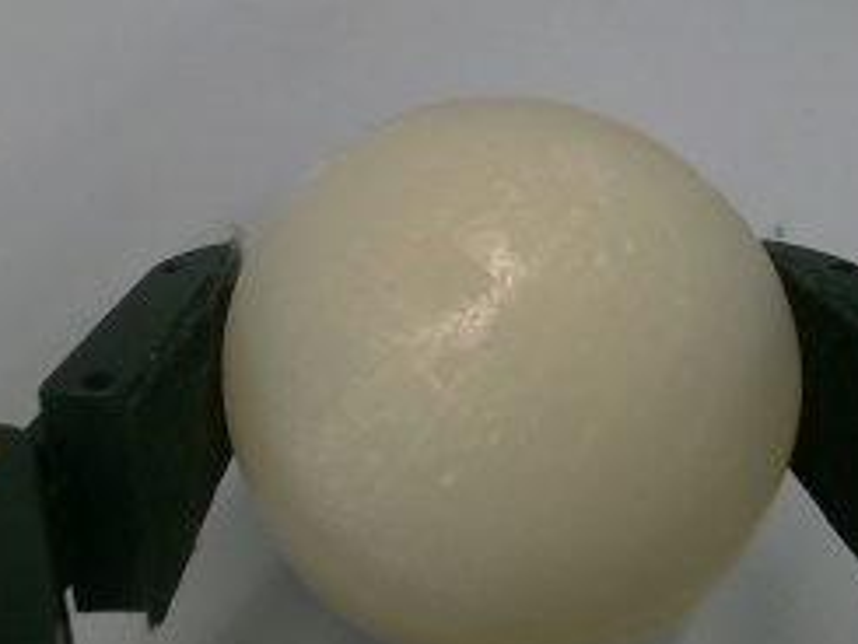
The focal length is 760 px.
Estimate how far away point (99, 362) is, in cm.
7.1
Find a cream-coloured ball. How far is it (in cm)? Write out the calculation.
Position in the image: (513, 344)
Edge pixels: (225, 381), (796, 381)
Apparent size = 796 − 225 = 571 px
Physical size ≈ 6.0 cm
Depth = focal length × physical size ÷ apparent size = 760 × 6.0 ÷ 571 = 8.0 cm
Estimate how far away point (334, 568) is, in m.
0.07
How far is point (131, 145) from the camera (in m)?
0.15
